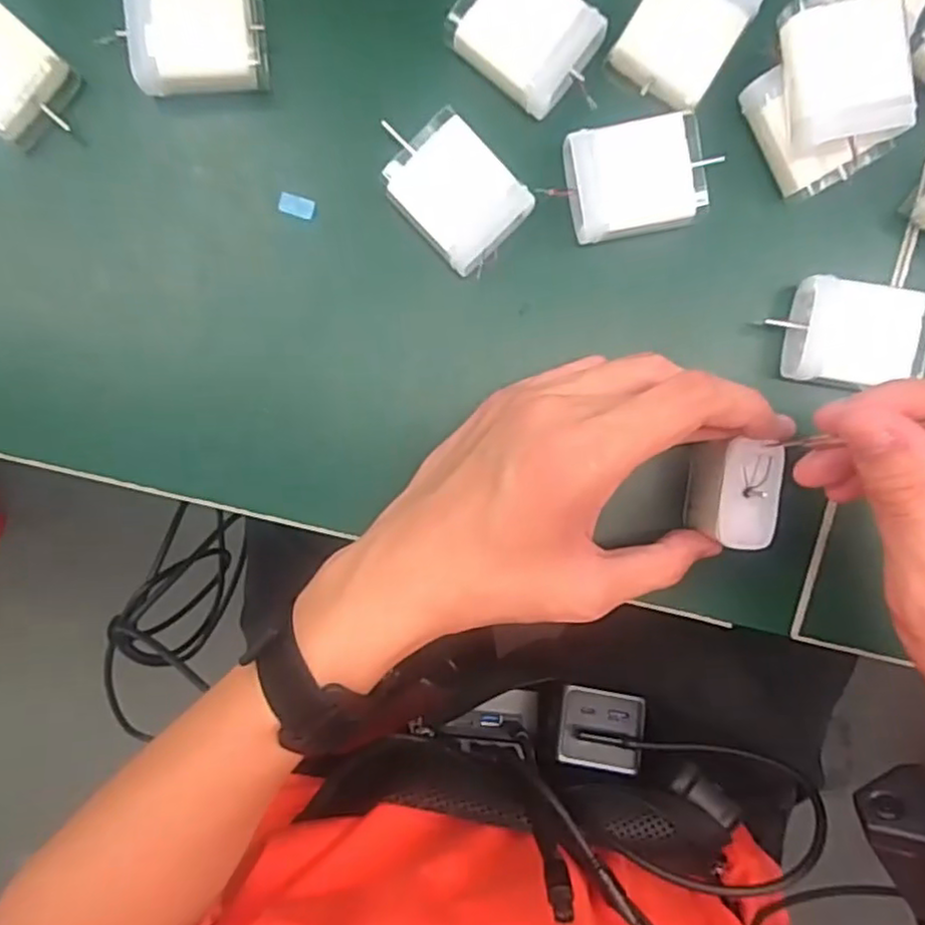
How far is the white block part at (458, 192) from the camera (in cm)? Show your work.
Edge pixels: (382, 120), (500, 245)
True size ~ 7.1 cm
Size in the image = sqrt((500 - 382)**2 + (245 - 120)**2) = 172 px
Focal length ~ 690 px
Depth = focal length * true size / size in the image = 690 * 7.1 / 172 = 28.5 cm
